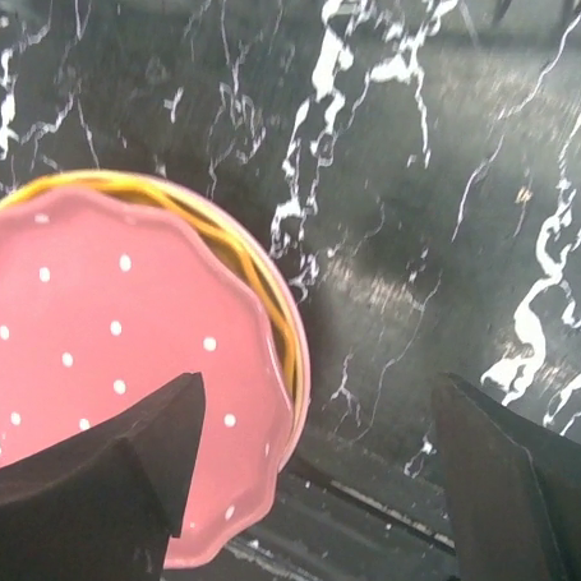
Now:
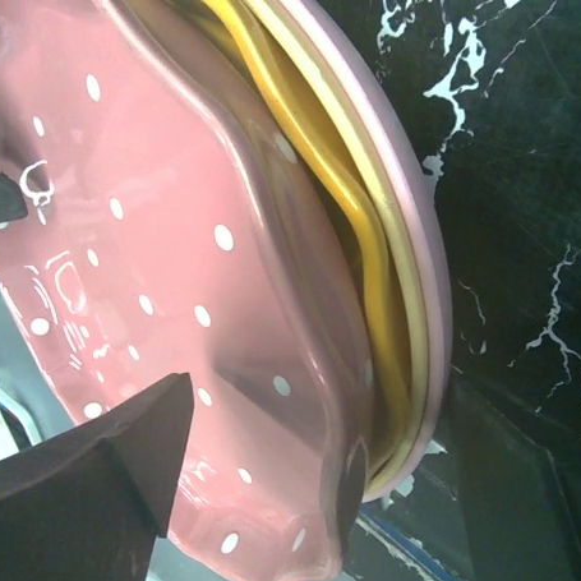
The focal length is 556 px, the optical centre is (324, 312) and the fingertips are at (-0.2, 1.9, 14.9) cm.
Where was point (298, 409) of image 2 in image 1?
[241, 431]
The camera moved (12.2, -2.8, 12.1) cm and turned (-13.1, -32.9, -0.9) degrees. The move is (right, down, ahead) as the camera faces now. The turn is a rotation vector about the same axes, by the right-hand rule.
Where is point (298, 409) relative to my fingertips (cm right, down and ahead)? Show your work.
Same point in image 1: (241, 431)
Lens distortion: small
Without the rotation = (241, 431) rotated by (13.1, 32.9, 0.9) degrees = (575, 304)
Disparity in x = 575 - 298 = 277 px
Pixels from centre = 575 - 324 = 251 px
Depth = (focal length * move right - pixels from centre * move ahead) / disparity = (556 * 12.2 - 251 * 12.1) / 277 = (6783.2 - 3037.1) / 277 = 3746.1 / 277 = 13.5 cm
Right of the camera = (x - centre x) * depth / focal length = (298 - 324) * 13.5 / 556 = -0.6 cm
Down from the camera = (y - centre y) * depth / focal length = (409 - 312) * 13.5 / 556 = 2.4 cm
From the fingertips = (right, down, depth) - fingertips = (-0.6, 2.4, 13.5) - (-0.2, 1.9, 14.9) = (-0.4, 0.5, -1.4) cm
Would closing now pinch that exact spot? yes
